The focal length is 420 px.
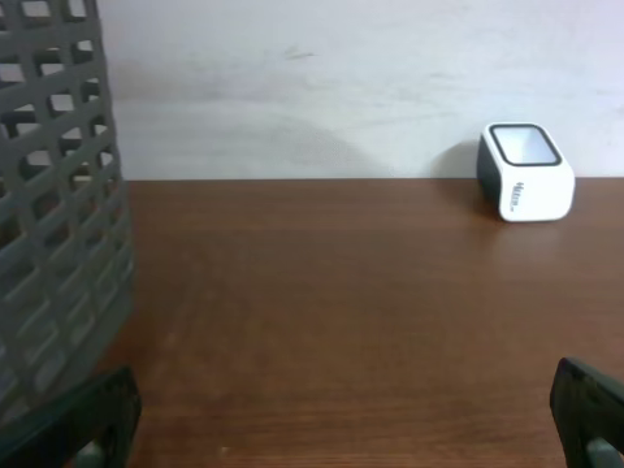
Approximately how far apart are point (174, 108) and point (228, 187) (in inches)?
5.10

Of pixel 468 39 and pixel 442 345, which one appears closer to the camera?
pixel 442 345

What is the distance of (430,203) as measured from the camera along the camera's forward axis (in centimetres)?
54.5

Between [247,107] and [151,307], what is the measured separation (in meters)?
0.320

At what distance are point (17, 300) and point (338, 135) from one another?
0.456m

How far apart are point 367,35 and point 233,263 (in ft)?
1.097

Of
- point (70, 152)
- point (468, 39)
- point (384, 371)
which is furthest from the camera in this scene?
point (468, 39)

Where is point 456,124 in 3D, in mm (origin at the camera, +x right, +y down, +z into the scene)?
(205, -155, 582)

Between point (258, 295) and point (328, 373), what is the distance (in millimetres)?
114

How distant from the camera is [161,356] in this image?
1.104 ft

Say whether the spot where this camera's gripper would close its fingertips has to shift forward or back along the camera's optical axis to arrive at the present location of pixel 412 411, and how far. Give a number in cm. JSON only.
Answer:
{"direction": "forward", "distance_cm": 18.5}

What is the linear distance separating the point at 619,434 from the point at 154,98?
63.2 centimetres

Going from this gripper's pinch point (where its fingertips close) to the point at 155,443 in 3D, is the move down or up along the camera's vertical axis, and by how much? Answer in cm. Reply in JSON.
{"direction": "down", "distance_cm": 9.8}

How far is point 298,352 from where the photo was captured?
1.089ft

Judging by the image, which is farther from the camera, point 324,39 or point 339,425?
point 324,39

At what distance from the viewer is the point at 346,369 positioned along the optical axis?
1.032 ft

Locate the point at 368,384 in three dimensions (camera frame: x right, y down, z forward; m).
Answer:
(0.041, 0.108, 0.301)

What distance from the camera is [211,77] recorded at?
0.577 m

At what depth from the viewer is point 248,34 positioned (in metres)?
0.546

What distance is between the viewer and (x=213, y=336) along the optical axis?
35.3 cm

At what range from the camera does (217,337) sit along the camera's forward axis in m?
0.352

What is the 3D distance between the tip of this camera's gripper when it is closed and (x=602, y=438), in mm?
52

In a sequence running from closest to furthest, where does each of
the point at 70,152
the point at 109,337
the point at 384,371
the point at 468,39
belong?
the point at 70,152, the point at 384,371, the point at 109,337, the point at 468,39

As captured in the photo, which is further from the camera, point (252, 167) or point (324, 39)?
point (252, 167)

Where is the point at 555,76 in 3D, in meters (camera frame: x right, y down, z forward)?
(0.329, -0.213, 0.540)

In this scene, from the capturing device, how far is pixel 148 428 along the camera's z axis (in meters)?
0.282

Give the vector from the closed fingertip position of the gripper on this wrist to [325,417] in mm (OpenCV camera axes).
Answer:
(2, 89, 186)
